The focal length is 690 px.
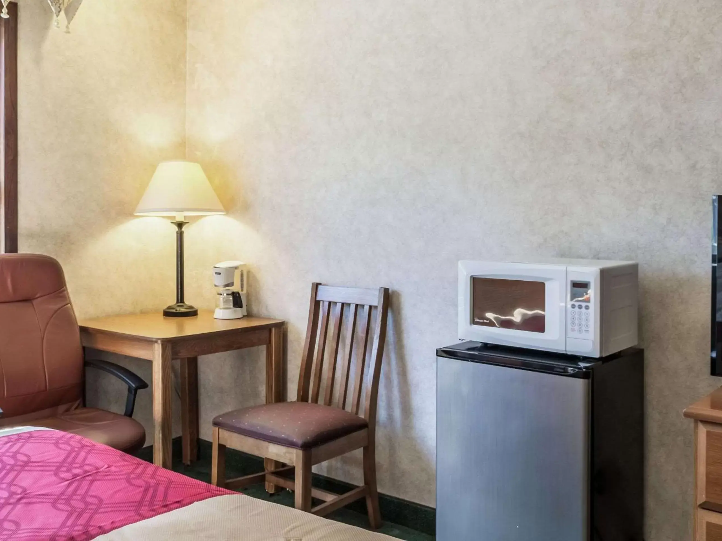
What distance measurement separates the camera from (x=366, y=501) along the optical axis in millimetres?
3055

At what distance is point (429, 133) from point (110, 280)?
1.81 metres

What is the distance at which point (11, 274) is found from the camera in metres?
2.85

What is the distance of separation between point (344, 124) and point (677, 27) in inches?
56.5

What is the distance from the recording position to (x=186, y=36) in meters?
3.83

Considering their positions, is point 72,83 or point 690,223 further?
point 72,83

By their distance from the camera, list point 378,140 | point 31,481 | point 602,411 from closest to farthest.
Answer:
1. point 31,481
2. point 602,411
3. point 378,140

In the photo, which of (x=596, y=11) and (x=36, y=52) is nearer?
(x=596, y=11)

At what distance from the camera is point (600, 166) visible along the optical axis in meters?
2.46

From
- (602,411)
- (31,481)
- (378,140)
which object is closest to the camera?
(31,481)

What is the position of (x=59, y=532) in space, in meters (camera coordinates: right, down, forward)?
(-0.60, 0.52, 1.37)

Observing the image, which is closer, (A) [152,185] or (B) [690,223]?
(B) [690,223]

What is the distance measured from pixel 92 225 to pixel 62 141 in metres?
0.43

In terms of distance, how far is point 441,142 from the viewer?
2.85 m

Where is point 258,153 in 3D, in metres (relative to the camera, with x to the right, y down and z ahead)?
(-0.52, -0.60, 3.51)

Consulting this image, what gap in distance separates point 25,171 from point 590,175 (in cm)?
245

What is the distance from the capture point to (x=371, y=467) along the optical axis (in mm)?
2949

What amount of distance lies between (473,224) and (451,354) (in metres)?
0.67

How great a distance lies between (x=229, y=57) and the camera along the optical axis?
3.61 metres

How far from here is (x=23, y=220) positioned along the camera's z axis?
314 centimetres

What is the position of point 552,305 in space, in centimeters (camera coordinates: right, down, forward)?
(60, 11, 215)

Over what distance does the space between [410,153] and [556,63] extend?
70 cm

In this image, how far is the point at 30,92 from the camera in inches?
124
